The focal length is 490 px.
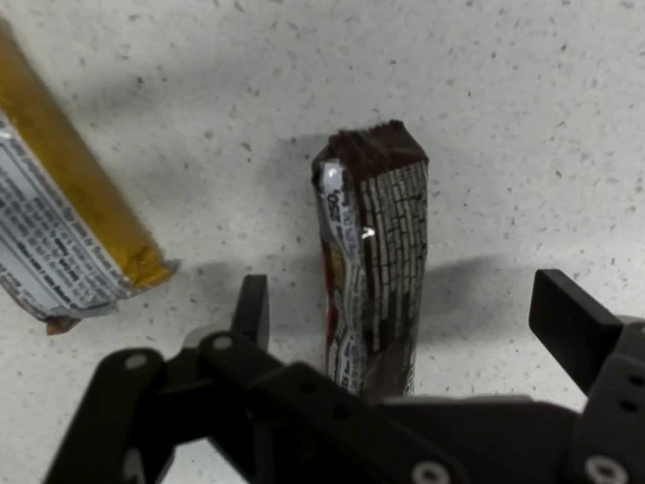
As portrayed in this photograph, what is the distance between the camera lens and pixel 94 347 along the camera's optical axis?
0.632ft

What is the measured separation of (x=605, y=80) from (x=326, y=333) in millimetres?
125

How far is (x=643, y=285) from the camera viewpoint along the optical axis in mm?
189

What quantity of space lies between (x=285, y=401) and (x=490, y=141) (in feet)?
0.369

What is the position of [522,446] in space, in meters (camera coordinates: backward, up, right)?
(-0.084, -0.034, 0.034)

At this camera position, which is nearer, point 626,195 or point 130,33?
point 130,33

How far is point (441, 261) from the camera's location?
0.593 feet

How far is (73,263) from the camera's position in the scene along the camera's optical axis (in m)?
0.147

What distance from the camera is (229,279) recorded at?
0.180m

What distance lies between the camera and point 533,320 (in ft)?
0.535

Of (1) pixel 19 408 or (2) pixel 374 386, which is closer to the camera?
(2) pixel 374 386

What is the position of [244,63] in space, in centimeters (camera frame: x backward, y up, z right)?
(-14.5, 5.3, -2.3)

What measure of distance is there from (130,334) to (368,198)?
11.4cm

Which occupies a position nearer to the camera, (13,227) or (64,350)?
(13,227)

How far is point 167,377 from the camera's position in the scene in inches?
4.21

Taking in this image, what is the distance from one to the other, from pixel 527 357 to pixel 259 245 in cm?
12.0

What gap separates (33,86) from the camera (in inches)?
5.49
